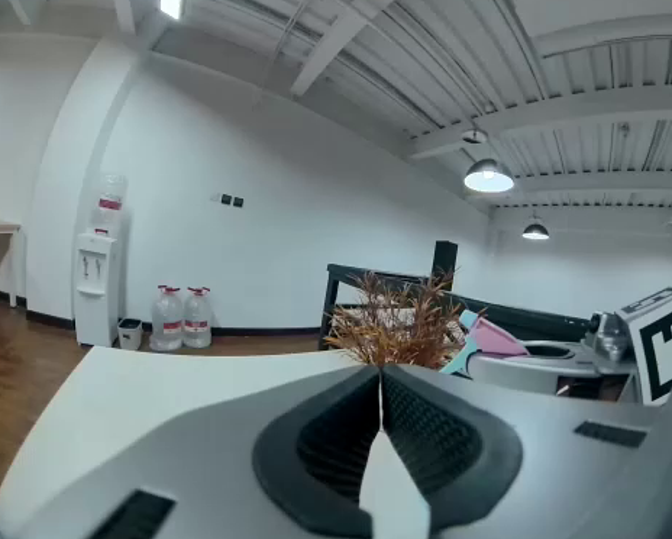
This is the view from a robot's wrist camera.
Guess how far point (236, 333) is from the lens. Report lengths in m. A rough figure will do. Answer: 2.4 metres.
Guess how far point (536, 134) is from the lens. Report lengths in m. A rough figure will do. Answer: 2.0 metres.
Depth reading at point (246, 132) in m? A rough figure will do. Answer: 2.1 metres.
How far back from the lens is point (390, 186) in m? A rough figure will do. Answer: 3.1 metres.
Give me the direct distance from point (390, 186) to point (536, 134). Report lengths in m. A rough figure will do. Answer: 2.4 metres.
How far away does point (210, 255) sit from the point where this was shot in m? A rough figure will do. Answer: 2.2 metres.
